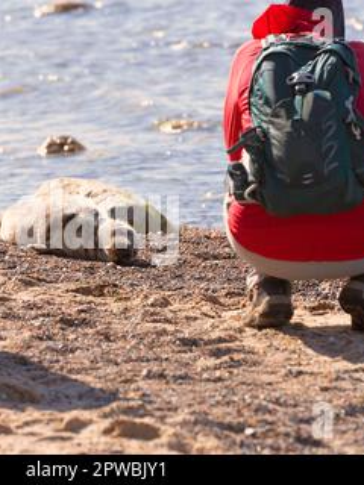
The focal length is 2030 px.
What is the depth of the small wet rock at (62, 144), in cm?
1467.6
